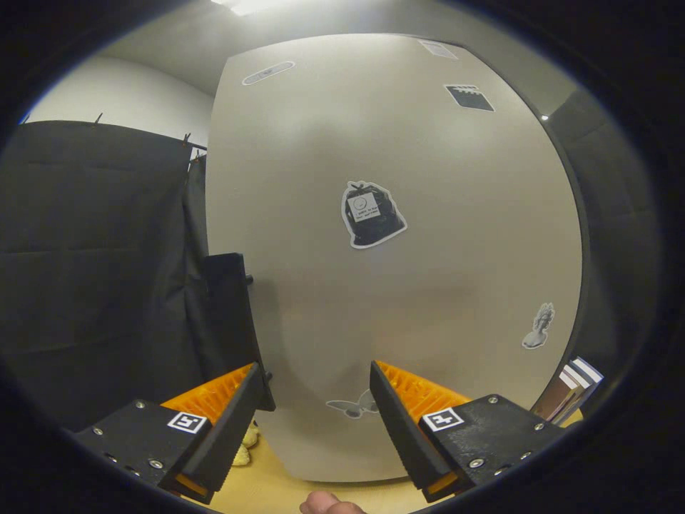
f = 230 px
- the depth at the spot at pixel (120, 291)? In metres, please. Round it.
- about 0.57 m
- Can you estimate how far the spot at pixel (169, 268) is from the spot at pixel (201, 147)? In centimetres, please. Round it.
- about 83 cm
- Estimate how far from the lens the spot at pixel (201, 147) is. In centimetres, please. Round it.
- about 102 cm
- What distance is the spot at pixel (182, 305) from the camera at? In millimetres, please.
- about 797 mm
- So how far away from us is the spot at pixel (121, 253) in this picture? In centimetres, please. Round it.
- about 60 cm
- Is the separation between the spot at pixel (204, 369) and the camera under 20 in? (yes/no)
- no
